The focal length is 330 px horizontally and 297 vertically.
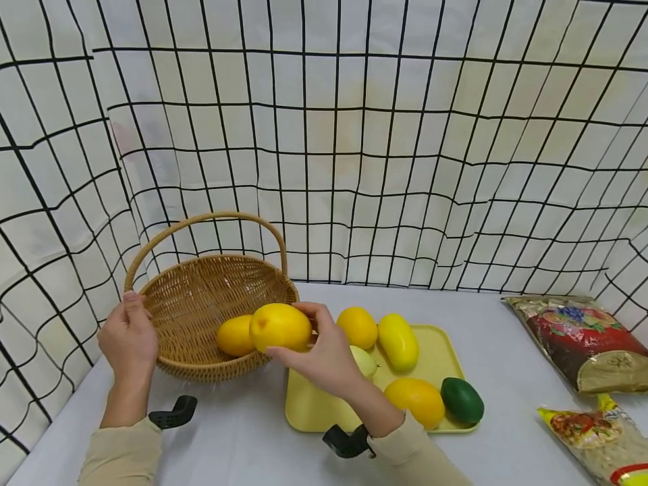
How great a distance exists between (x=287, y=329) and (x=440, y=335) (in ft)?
1.19

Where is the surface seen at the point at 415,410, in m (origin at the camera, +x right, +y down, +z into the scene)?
(0.132, 0.267, 0.469)

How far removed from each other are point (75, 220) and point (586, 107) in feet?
2.65

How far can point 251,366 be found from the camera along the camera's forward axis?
0.48 m

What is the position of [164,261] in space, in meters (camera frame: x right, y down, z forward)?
(-0.354, 0.046, 0.740)

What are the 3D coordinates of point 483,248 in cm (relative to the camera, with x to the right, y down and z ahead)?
(34.9, 1.5, 71.1)

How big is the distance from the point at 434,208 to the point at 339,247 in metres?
0.22

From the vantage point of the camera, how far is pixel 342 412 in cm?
50.5

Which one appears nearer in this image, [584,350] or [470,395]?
[470,395]

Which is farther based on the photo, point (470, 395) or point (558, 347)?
point (558, 347)

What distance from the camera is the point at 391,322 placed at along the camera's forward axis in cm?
61.3

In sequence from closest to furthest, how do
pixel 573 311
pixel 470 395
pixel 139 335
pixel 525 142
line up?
pixel 139 335 → pixel 470 395 → pixel 525 142 → pixel 573 311

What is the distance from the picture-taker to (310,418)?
493 mm

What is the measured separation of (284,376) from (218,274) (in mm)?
258

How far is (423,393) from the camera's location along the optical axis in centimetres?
48.6

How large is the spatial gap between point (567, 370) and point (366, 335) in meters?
0.36

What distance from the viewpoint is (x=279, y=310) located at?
43.4 centimetres

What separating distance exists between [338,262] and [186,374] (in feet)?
1.31

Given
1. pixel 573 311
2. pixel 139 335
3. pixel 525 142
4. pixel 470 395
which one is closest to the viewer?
pixel 139 335

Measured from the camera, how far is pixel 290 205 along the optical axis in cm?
67.6

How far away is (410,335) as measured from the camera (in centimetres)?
59.4

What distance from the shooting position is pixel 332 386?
0.38m

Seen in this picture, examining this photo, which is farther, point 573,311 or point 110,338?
point 573,311
